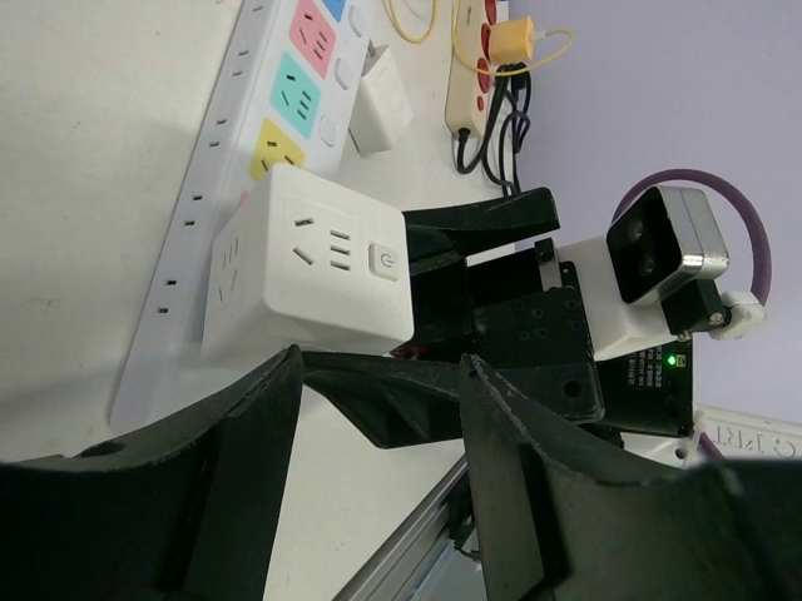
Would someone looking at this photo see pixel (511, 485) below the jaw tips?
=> Yep.
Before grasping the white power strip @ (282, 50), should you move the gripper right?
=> nope
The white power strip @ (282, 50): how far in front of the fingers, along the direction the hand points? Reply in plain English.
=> Approximately 0.183m.
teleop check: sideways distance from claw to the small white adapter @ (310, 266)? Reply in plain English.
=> Close to 0.024m to the left.
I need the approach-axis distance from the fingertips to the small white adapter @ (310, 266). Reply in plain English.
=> Looks like 0.030m.
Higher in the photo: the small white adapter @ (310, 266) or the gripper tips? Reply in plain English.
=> The small white adapter @ (310, 266) is higher in the photo.
